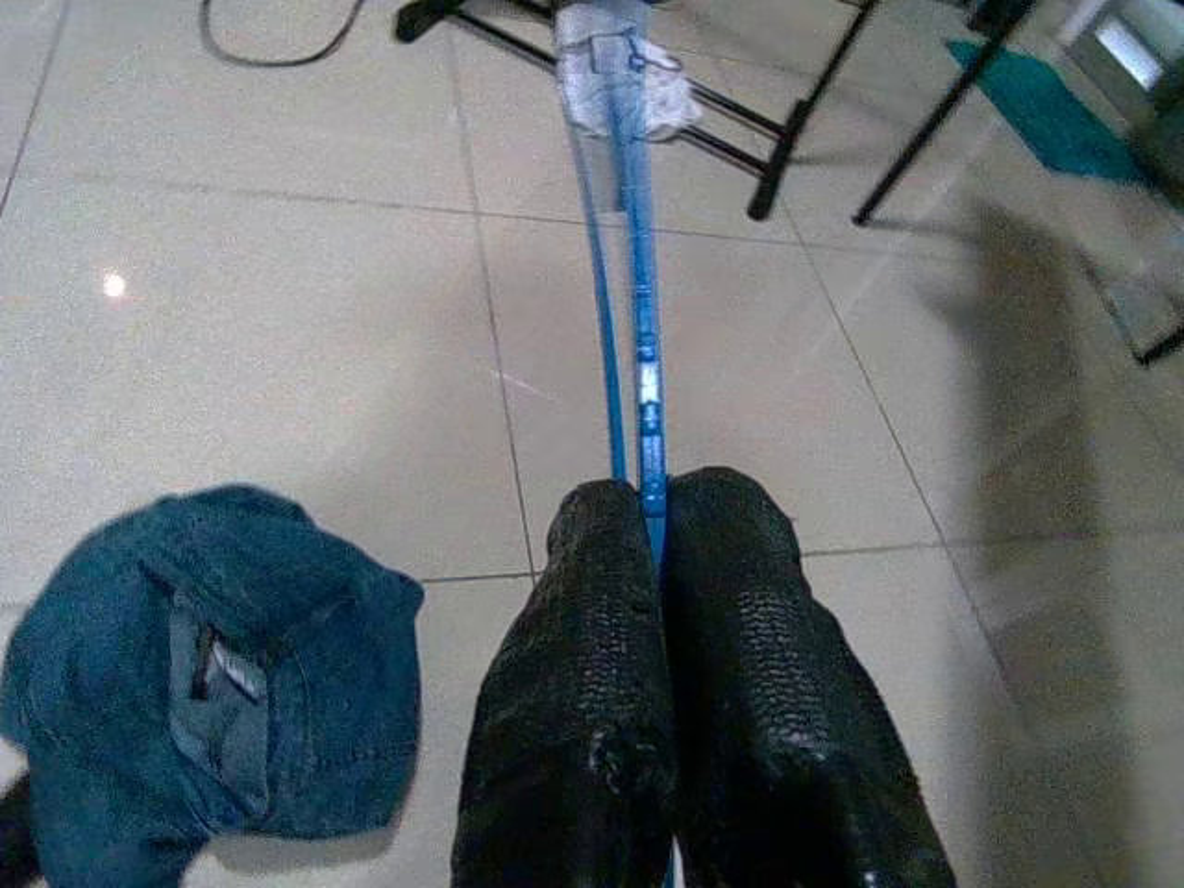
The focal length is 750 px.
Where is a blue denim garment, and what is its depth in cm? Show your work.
Position in the image: (211, 666)
Opposite edges: (165, 501), (260, 831)
Span in the image = √((260 − 165)² + (831 − 501)²) = 343 px
Actual span ≈ 28.7 cm
Depth = focal length × actual span / span in the image = 750 × 28.7 / 343 = 62.8 cm
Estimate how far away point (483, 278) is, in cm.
95.6
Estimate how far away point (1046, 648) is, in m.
0.877
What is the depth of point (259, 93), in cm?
103.4
